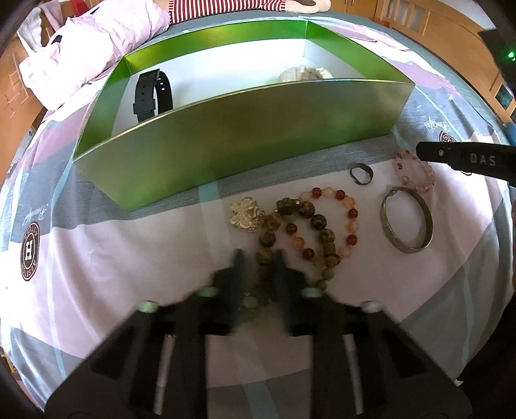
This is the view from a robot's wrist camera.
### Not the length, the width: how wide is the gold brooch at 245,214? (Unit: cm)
I'd put it at 2.3 cm.

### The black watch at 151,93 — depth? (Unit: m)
It's 0.130 m away.

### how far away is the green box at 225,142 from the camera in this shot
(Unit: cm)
Close to 11.9 cm.

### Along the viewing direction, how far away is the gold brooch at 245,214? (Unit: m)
The gold brooch at 245,214 sits about 0.138 m away.

